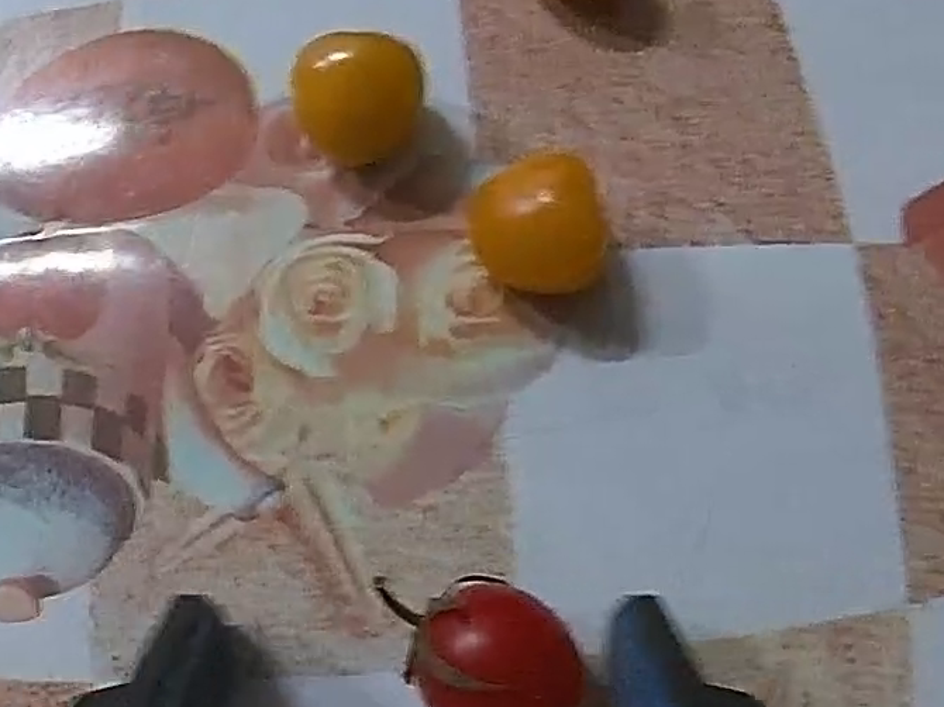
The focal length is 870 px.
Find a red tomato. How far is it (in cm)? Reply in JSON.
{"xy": [496, 679], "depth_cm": 10.8}
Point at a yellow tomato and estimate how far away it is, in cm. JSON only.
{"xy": [538, 221], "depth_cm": 12.4}
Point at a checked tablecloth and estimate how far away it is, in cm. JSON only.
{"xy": [703, 442], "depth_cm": 13.3}
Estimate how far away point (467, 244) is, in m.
0.141
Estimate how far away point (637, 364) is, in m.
0.136
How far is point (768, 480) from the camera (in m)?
0.131
